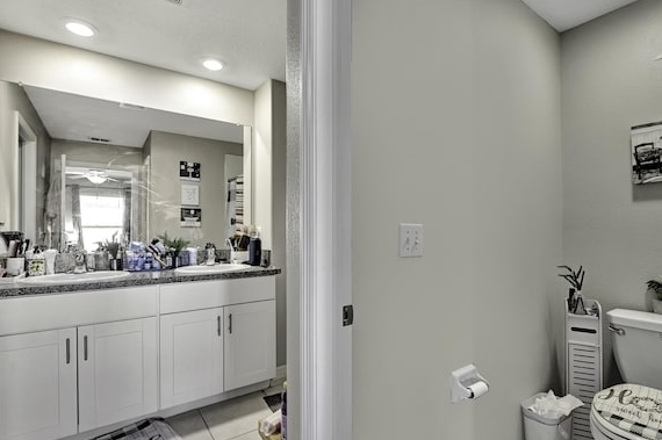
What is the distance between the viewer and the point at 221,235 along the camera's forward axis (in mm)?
2870

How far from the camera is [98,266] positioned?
238 cm

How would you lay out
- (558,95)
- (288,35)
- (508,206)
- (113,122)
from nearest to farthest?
(288,35) → (508,206) → (558,95) → (113,122)

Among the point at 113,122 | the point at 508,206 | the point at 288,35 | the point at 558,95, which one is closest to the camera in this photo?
the point at 288,35

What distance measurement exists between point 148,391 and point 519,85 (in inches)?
109

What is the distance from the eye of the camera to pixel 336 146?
0.98 meters

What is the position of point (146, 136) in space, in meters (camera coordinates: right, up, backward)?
(-1.39, 0.63, -2.60)

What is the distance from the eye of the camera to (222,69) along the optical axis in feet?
8.60

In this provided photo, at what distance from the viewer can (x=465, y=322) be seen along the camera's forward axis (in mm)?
1412

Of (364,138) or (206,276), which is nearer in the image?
(364,138)

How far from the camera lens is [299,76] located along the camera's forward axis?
978 millimetres

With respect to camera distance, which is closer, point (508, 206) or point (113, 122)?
point (508, 206)

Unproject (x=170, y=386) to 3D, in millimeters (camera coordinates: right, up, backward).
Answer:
(-1007, -1045, -2115)

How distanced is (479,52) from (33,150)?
2716 millimetres

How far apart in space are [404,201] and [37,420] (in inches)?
84.8

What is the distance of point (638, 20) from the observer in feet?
6.01

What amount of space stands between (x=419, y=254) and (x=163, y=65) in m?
2.44

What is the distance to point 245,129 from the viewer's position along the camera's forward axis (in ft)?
9.75

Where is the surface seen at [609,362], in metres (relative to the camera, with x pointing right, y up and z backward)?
(1.67, -0.86, -1.94)

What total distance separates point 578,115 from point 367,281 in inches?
75.6

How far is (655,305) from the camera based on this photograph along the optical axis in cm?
171

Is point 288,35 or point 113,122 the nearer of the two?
point 288,35

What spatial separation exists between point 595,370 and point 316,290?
1.77 meters
